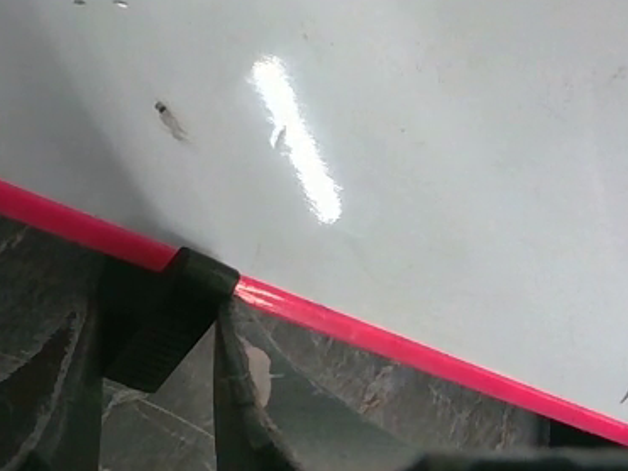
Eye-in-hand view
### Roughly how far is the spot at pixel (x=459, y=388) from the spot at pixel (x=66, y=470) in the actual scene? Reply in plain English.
The vector from the spot at pixel (x=459, y=388) to the spot at pixel (x=66, y=470) has a length of 0.160 m.

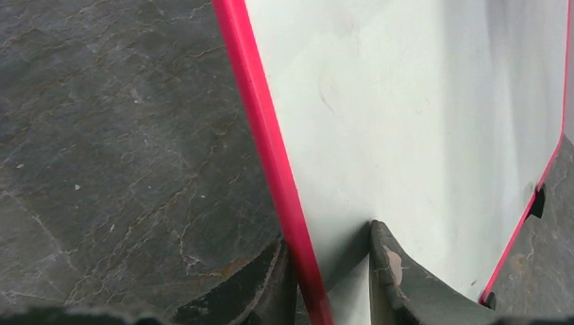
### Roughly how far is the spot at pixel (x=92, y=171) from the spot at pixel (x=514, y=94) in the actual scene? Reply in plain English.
The vector from the spot at pixel (x=92, y=171) to the spot at pixel (x=514, y=94) has a length of 0.261 m.

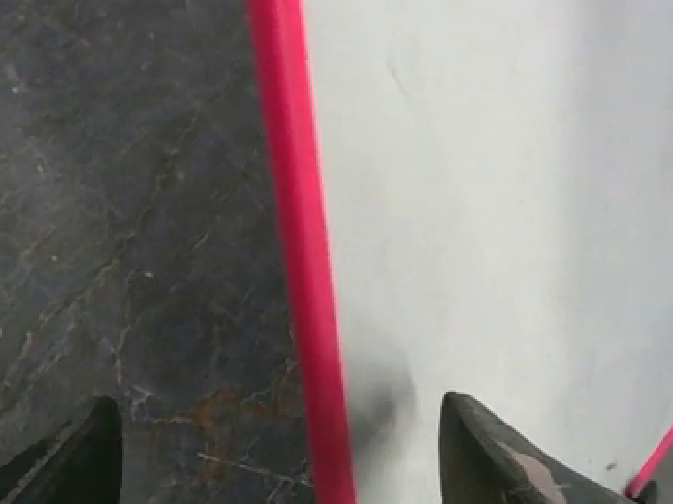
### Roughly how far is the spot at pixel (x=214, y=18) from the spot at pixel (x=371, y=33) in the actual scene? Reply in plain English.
The vector from the spot at pixel (x=214, y=18) to the spot at pixel (x=371, y=33) has a length of 0.209 m.

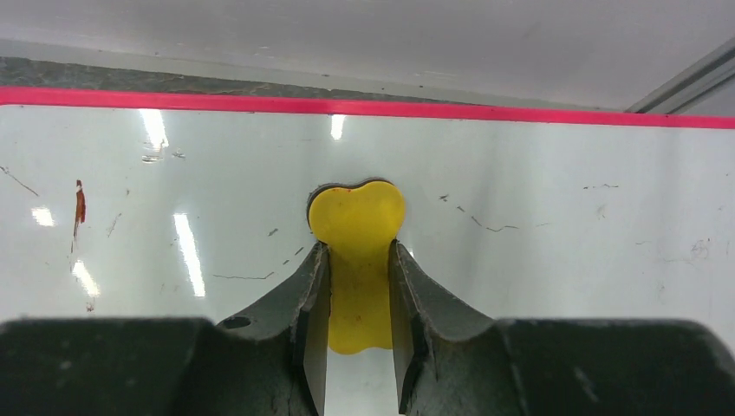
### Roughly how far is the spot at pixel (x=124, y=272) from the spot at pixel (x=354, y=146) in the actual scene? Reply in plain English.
The vector from the spot at pixel (x=124, y=272) to the spot at pixel (x=354, y=146) has a length of 0.103 m.

